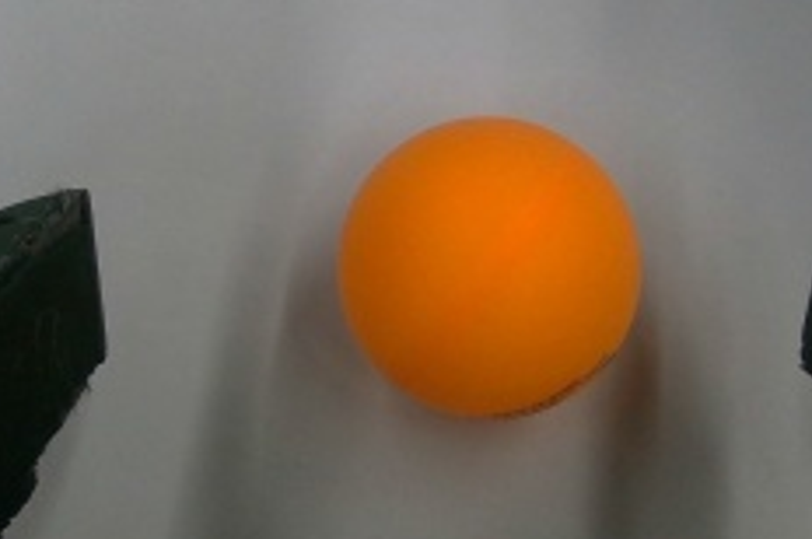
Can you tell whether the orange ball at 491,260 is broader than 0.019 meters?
yes
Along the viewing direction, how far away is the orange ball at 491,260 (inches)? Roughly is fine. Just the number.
3
